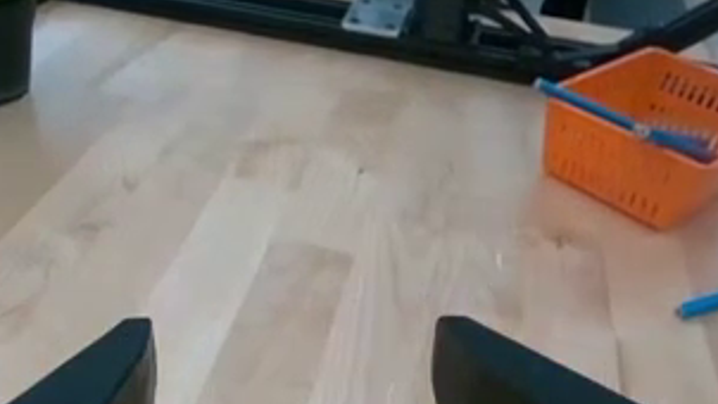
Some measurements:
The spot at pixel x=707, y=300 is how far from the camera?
17.8 inches
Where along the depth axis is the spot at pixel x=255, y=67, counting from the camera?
24.9 inches
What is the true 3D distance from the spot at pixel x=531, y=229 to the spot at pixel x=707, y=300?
4.0 inches
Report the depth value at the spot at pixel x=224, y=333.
14.7 inches
